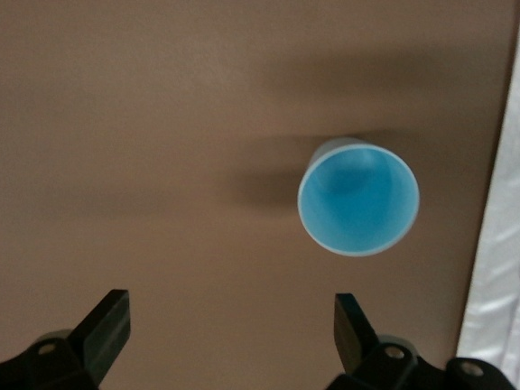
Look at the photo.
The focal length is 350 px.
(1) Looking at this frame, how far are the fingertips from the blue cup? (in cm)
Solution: 16.5
